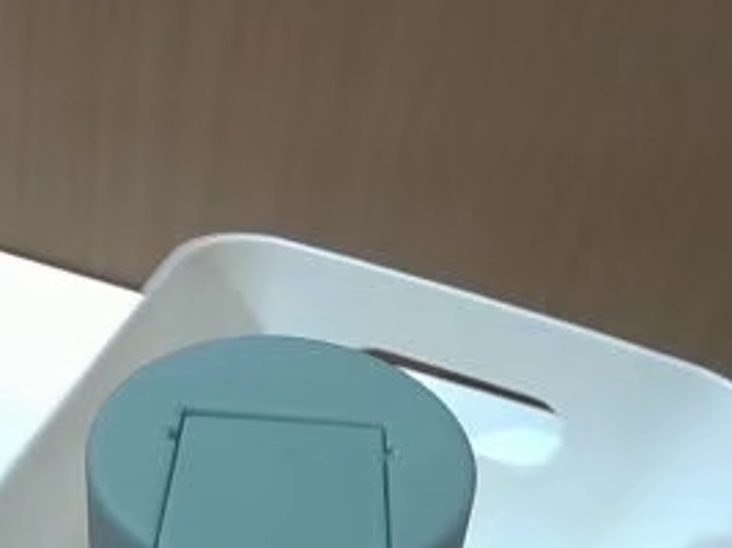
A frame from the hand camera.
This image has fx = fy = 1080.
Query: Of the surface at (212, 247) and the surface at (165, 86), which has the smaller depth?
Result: The surface at (212, 247)
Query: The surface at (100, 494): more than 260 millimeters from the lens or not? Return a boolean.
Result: False
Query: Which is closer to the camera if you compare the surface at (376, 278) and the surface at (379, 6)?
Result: The surface at (376, 278)
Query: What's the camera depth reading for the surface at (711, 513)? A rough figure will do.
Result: About 353 millimeters
